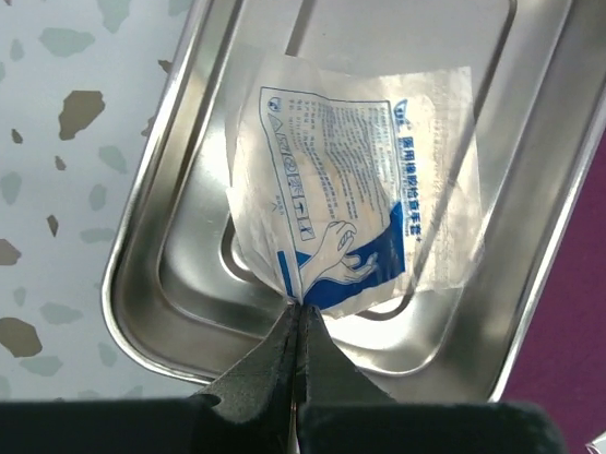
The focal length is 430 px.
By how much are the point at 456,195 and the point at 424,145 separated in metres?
0.030

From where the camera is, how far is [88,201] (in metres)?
0.189

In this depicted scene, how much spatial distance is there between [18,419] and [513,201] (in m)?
0.207

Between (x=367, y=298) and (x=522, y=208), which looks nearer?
(x=367, y=298)

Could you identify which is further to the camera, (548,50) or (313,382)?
(548,50)

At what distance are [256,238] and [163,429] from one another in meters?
0.120

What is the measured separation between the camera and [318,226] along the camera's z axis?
147mm

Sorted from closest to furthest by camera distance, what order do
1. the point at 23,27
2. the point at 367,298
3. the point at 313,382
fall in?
the point at 313,382, the point at 367,298, the point at 23,27

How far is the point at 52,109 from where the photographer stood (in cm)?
18.5

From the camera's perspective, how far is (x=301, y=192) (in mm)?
147

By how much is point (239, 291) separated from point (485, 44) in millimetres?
164

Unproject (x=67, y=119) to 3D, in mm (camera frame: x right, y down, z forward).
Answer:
(-100, -45, 186)

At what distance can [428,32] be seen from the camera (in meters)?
0.195

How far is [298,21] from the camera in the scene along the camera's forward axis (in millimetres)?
190

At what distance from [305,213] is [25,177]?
12.6 centimetres

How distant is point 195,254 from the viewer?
195 mm

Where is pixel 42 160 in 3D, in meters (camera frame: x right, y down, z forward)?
(-0.111, -0.028, 0.186)

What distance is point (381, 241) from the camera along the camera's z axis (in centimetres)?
16.0

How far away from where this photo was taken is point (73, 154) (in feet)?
0.614

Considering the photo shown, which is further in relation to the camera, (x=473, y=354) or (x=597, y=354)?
(x=597, y=354)

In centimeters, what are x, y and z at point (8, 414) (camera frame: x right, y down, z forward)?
(-2.3, 1.5, 3.4)

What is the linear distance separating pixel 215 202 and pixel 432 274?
109mm

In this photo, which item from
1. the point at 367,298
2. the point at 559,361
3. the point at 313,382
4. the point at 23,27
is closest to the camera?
the point at 313,382
